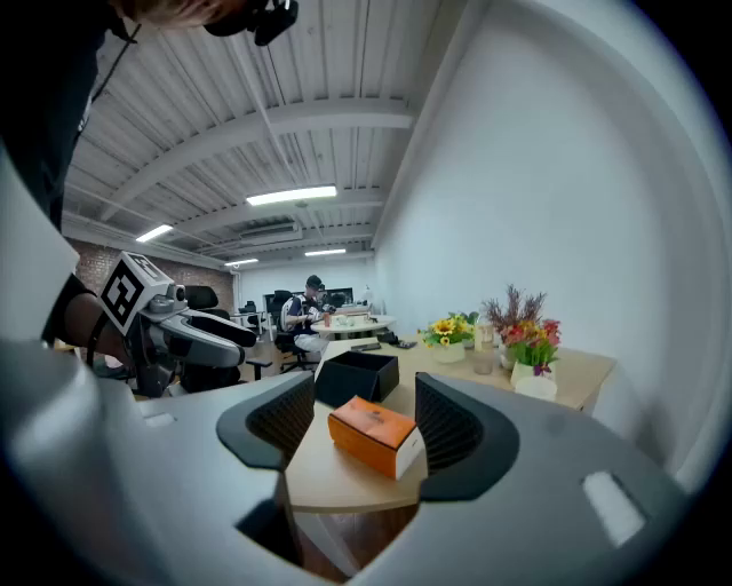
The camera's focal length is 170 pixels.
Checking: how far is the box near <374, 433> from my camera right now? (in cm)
23
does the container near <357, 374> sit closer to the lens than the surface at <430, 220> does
yes
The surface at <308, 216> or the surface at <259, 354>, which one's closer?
surface at <259, 354>
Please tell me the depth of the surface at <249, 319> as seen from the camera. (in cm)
486
